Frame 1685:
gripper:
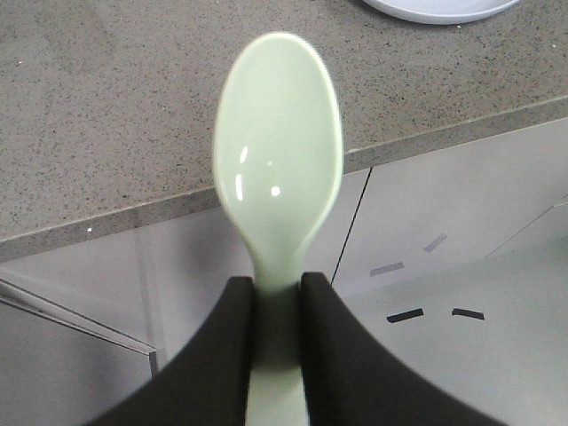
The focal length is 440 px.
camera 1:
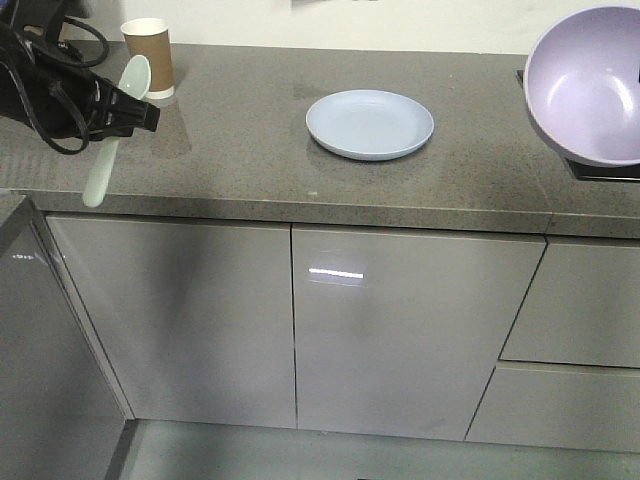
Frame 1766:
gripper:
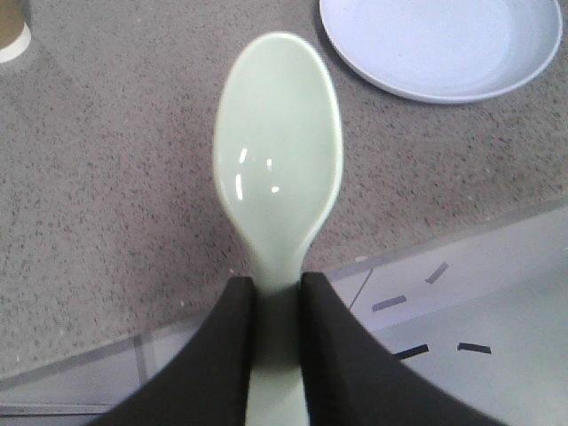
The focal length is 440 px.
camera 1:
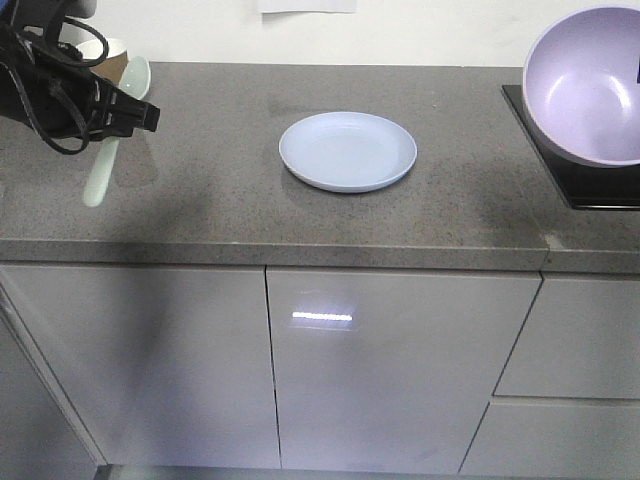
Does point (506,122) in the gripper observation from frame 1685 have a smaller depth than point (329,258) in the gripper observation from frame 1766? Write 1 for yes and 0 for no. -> 0
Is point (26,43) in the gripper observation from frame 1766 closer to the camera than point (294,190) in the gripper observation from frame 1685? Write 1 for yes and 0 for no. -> 0
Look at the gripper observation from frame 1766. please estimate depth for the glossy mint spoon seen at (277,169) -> 11.5 cm
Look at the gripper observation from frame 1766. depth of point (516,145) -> 37.9 cm
